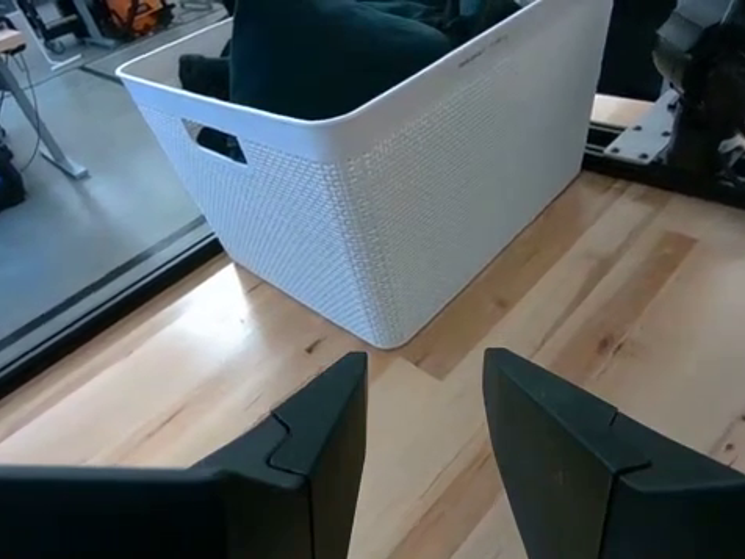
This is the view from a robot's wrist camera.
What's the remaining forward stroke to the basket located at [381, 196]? 9.6 in.
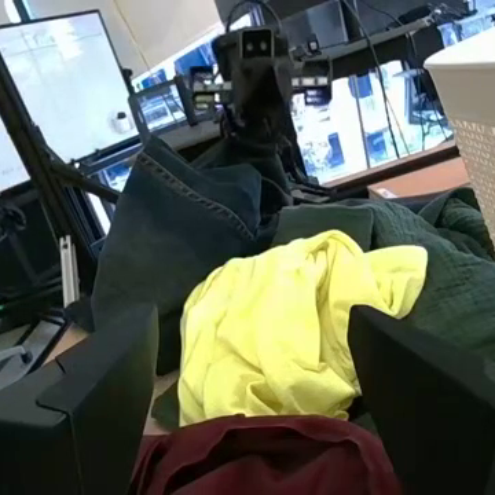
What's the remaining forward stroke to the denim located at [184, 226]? 14.8 in.
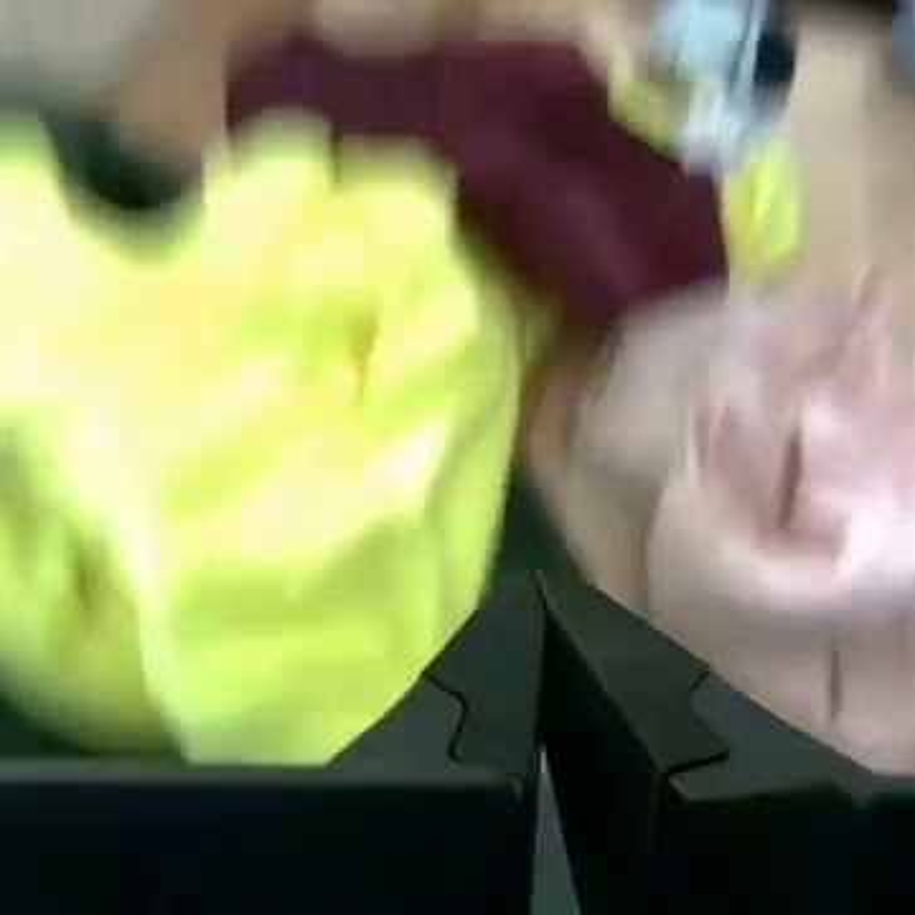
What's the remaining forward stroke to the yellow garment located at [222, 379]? 4.3 in.
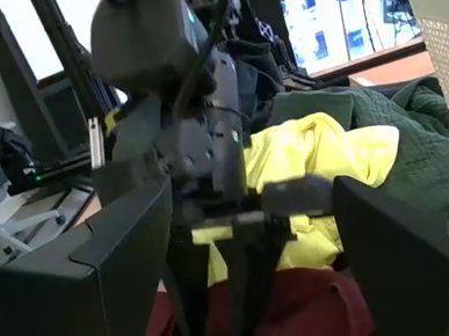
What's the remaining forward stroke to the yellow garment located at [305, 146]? 8.7 in.
